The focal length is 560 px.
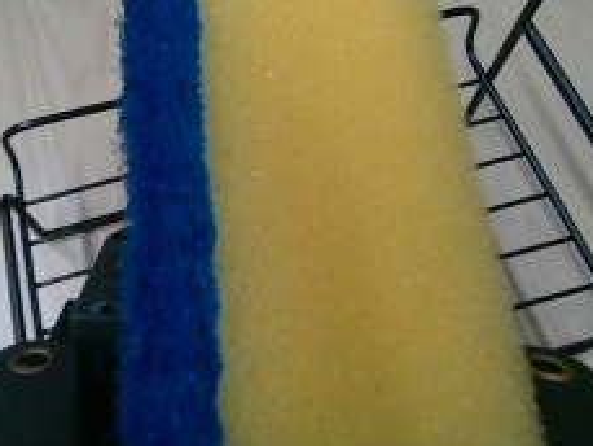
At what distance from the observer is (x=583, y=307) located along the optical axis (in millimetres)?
238

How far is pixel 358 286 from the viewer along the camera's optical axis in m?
0.064

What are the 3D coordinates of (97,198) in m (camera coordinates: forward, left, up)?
(0.247, 0.092, 0.011)

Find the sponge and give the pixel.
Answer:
(312, 200)

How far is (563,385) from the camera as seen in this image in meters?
0.084

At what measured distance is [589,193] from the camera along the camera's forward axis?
257 mm

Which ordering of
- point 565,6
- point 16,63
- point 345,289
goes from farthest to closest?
point 565,6 → point 16,63 → point 345,289

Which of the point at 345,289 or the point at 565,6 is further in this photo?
the point at 565,6

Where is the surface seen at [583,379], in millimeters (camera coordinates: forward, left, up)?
(85, -39, -22)

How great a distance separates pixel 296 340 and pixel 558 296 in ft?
0.667

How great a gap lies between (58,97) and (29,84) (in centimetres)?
1.9

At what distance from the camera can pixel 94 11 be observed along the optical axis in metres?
0.291

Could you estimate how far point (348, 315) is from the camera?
0.206 ft

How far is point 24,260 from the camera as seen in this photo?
0.690ft

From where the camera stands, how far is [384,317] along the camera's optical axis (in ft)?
0.208

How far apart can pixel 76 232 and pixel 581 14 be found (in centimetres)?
25.9

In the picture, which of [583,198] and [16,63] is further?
[16,63]

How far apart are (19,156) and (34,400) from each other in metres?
0.217
